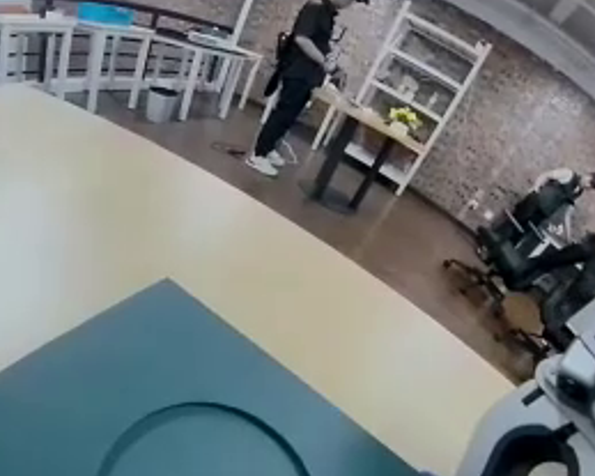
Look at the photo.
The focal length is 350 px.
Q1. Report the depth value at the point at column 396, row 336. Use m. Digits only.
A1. 0.353

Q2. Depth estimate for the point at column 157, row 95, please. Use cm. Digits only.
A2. 305.0

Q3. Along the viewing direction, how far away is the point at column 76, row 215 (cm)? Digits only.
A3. 29.7

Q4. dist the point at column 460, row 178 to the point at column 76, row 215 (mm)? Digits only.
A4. 4851

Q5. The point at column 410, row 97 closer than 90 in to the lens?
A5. nope

